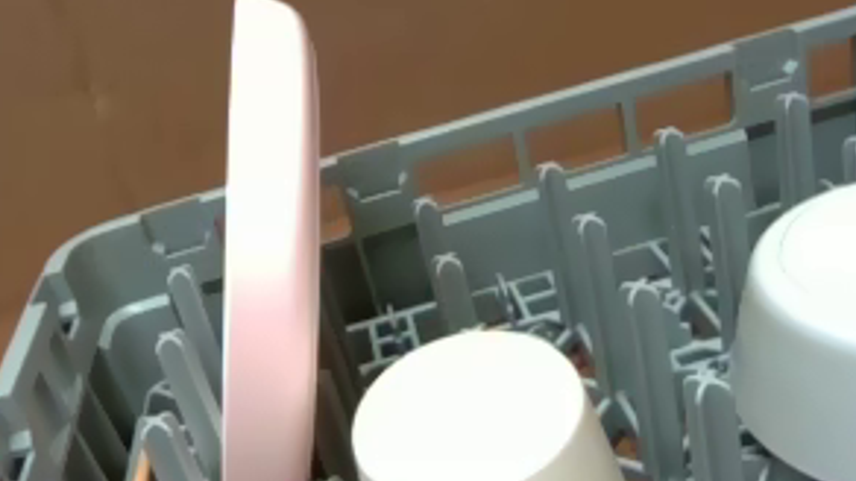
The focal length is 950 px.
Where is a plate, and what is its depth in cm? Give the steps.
Pixel: (271, 239)
Endpoints: (223, 278), (317, 279)
Apparent span = sqrt((317 - 223)^2 + (279 - 278)^2) = 94 px
Physical span ≈ 2.2 cm
Depth = focal length * physical span / apparent span = 950 * 2.2 / 94 = 22.2 cm
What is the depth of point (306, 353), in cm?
23.1
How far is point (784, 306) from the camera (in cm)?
26.7
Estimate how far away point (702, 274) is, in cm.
42.1
